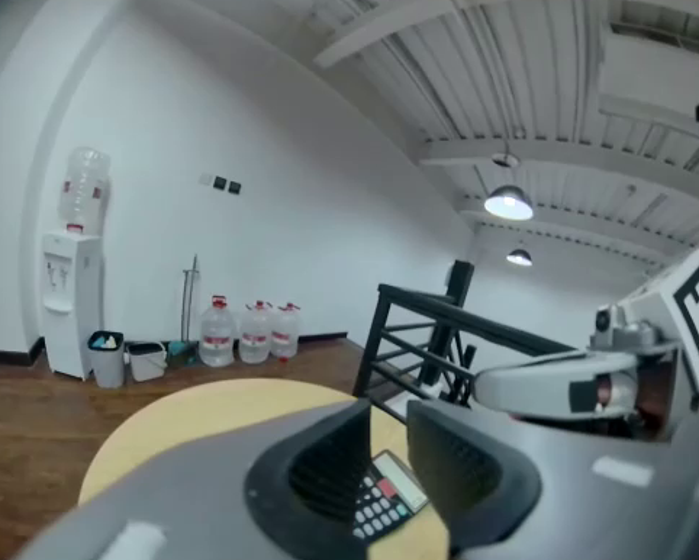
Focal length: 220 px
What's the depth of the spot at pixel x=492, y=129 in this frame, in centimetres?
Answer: approximately 205.7 centimetres
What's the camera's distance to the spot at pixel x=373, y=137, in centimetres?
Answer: approximately 238.9 centimetres
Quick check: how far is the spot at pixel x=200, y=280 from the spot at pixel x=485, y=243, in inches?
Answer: approximately 263.3 inches
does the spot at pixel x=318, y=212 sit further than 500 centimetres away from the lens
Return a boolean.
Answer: false
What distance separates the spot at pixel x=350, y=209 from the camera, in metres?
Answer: approximately 2.467 metres
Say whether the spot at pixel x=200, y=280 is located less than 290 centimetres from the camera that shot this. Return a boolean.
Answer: true
